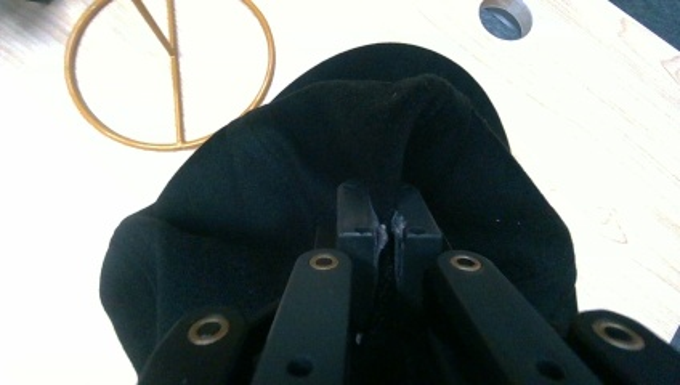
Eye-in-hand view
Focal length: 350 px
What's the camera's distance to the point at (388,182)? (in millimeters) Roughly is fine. approximately 103 millimetres
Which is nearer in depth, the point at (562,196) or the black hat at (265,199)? the black hat at (265,199)
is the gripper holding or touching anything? its fingers are right over the dark cap and may be touching it, but it's hard to tell if they've gripped it.
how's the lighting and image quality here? the tabletop is bright and washed out in places, while the dark areas lose detail and the picture looks a bit soft.
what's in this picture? a robot gripper is over a dark cap on a pale wood-look table, with a gold-coloured wire ring with bars across it lying nearby.
